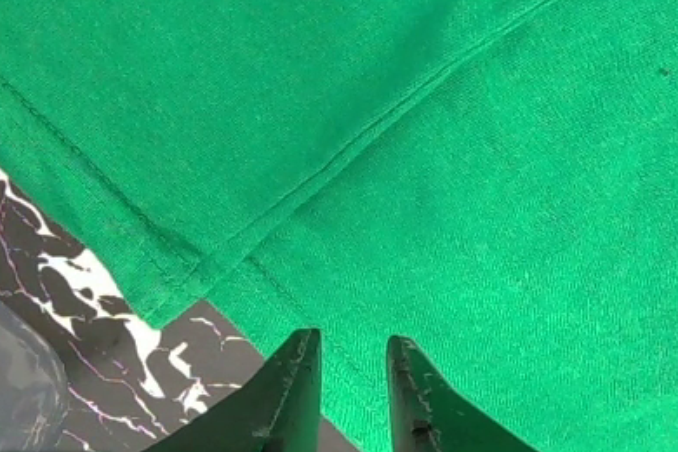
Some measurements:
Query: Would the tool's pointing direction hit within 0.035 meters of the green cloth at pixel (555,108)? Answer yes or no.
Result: no
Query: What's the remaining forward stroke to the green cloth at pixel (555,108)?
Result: 4.0 centimeters
